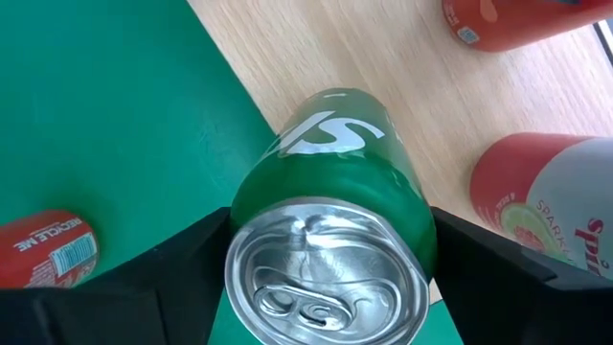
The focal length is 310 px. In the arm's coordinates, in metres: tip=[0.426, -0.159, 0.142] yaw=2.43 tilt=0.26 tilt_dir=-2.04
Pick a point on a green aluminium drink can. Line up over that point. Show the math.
Green aluminium drink can: at (332, 250)
Where the gripper would land: (334, 224)
Offset right in the image ≈ -0.001 m
Offset up in the image ≈ 0.003 m
Image right, in the arm's axes = (cos(yaw), sin(yaw)) = (cos(2.43), sin(2.43)) = (-0.757, 0.653)
Image up, in the arm's axes = (-sin(yaw), cos(yaw)) = (-0.653, -0.757)
Move = offset right × image right + offset up × image up = -0.001 × (-0.757, 0.653) + 0.003 × (-0.653, -0.757) = (-0.001, -0.003) m
New position = tip + move = (0.426, -0.159) + (-0.001, -0.003) = (0.425, -0.162) m
Distance to move = √((-0.001)² + (-0.003)²) = 0.003 m
Lined up already (within 0.02 m)? 0.003 < 0.02, so yes
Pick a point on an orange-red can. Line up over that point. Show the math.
Orange-red can: at (496, 25)
Where the gripper would land: (334, 224)
Offset right in the image ≈ 0.078 m
Offset up in the image ≈ 0.084 m
Image right, in the arm's axes = (cos(yaw), sin(yaw)) = (cos(2.43), sin(2.43)) = (-0.757, 0.653)
Image up, in the arm's axes = (-sin(yaw), cos(yaw)) = (-0.653, -0.757)
Move = offset right × image right + offset up × image up = 0.078 × (-0.757, 0.653) + 0.084 × (-0.653, -0.757) = (-0.114, -0.013) m
New position = tip + move = (0.426, -0.159) + (-0.114, -0.013) = (0.312, -0.172) m
Distance to move = √((-0.114)² + (-0.013)²) = 0.115 m
Lined up already (within 0.02 m)? 0.115 ≥ 0.02, so no
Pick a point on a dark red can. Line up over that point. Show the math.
Dark red can: at (48, 241)
Where the gripper would land: (334, 224)
Offset right in the image ≈ -0.191 m
Offset up in the image ≈ -0.040 m
Image right, in the arm's axes = (cos(yaw), sin(yaw)) = (cos(2.43), sin(2.43)) = (-0.757, 0.653)
Image up, in the arm's axes = (-sin(yaw), cos(yaw)) = (-0.653, -0.757)
Move = offset right × image right + offset up × image up = -0.191 × (-0.757, 0.653) + (-0.040) × (-0.653, -0.757) = (0.171, -0.094) m
New position = tip + move = (0.426, -0.159) + (0.171, -0.094) = (0.597, -0.253) m
Distance to move = √(0.171² + (-0.094)²) = 0.195 m
Lined up already (within 0.02 m)? 0.195 ≥ 0.02, so no
